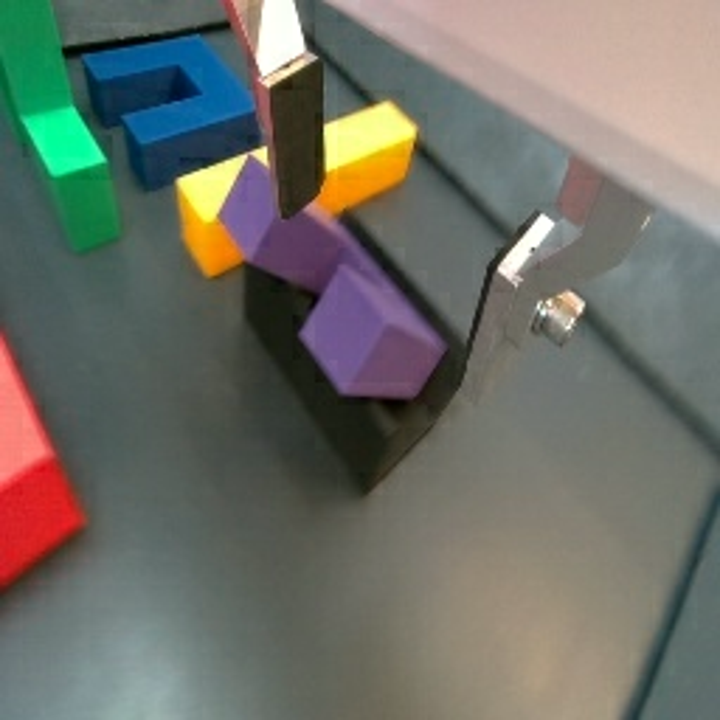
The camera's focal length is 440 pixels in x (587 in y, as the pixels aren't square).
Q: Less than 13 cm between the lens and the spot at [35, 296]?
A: no
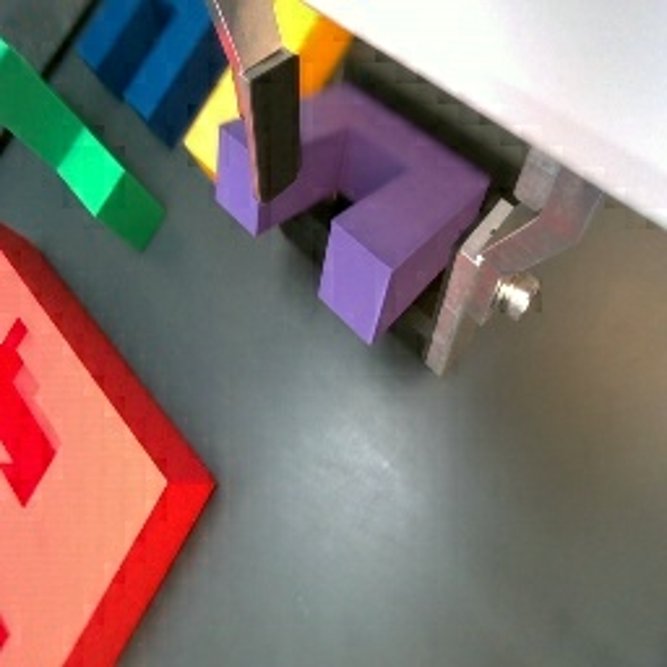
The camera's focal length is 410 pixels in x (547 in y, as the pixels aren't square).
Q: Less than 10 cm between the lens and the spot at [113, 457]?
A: no
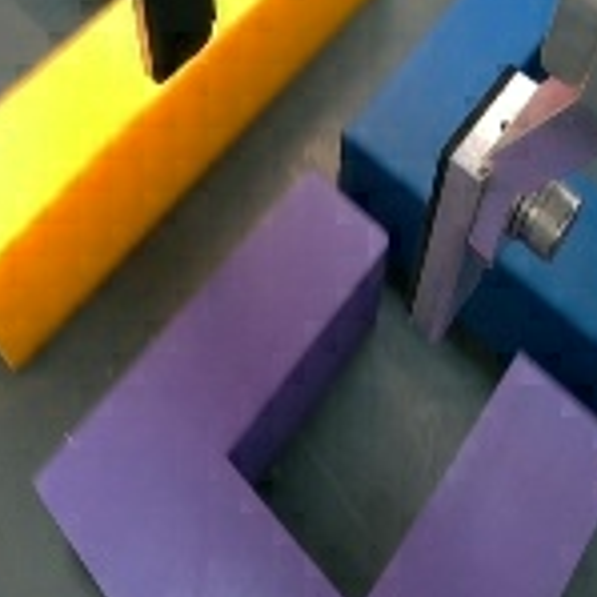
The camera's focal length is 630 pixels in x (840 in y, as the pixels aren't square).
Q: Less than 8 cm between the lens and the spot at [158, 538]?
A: no
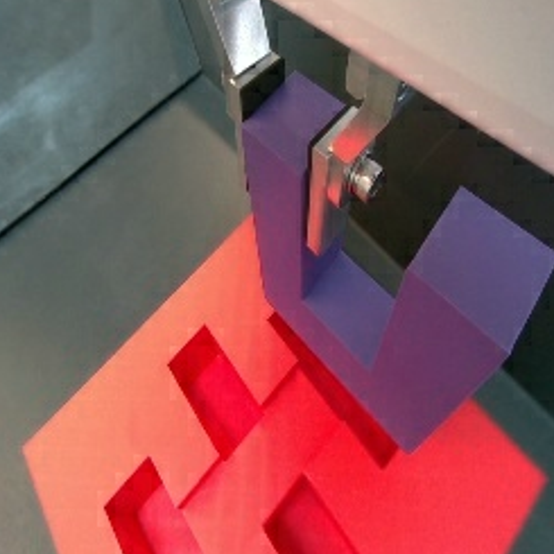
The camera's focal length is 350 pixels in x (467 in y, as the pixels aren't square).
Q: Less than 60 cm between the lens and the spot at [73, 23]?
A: yes
